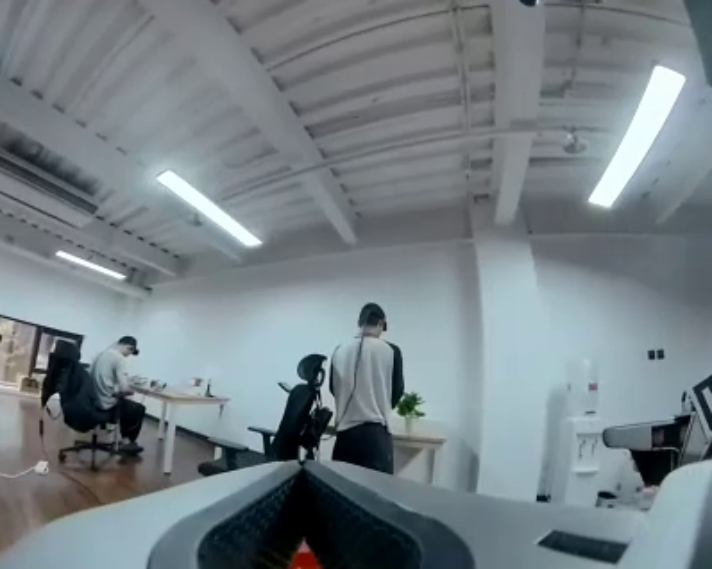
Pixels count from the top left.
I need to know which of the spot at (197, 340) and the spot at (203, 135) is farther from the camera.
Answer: the spot at (197, 340)
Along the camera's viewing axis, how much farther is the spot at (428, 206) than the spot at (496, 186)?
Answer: roughly 0.53 m
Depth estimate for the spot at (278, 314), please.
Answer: roughly 3.40 m
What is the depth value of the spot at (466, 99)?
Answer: roughly 1.81 m
